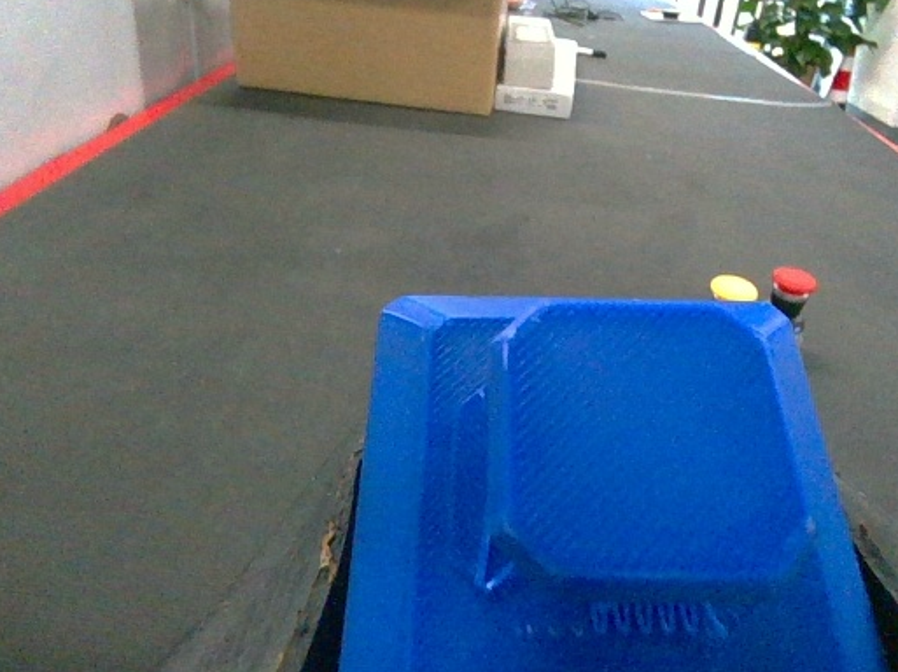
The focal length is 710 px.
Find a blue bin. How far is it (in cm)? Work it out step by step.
Location: (601, 489)
Endpoints: (361, 485), (834, 485)
Apparent size = 834 - 361 = 473 px
True size ≈ 4.7 cm
Distance = focal length × true size / apparent size = 710 × 4.7 / 473 = 7.1 cm
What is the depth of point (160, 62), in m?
1.173
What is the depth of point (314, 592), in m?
0.069
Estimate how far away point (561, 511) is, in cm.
6.5
